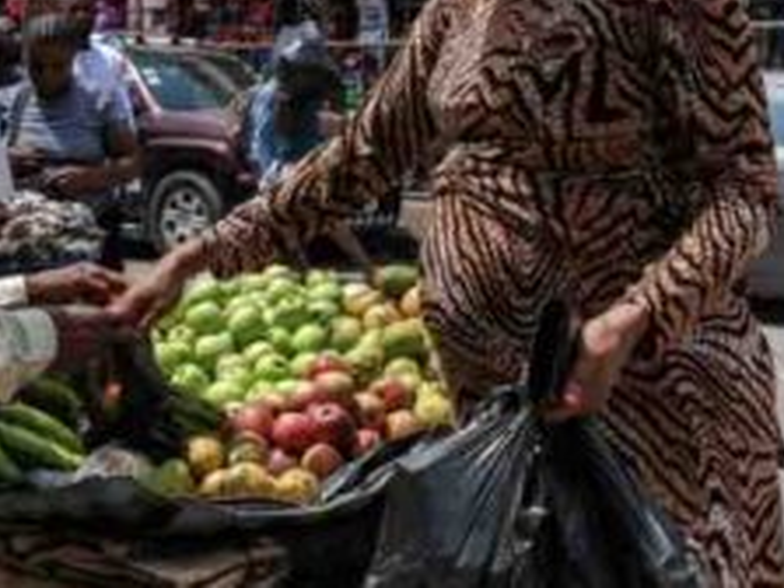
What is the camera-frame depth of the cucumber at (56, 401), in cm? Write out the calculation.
Edges: (19, 390), (87, 426)
Real span across the line of sight: about 14.8 cm
Span in the image = sqrt((87 - 19)^2 + (426 - 390)^2) = 77 px
Focal length: about 1900 px
Distance = focal length * real span / span in the image = 1900 * 14.8 / 77 = 365.2 cm
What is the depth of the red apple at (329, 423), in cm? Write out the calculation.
Edges: (334, 402), (334, 446)
Real span across the line of sight: about 9.6 cm
Span in the image = 446 - 402 = 44 px
Distance = focal length * real span / span in the image = 1900 * 9.6 / 44 = 414.5 cm
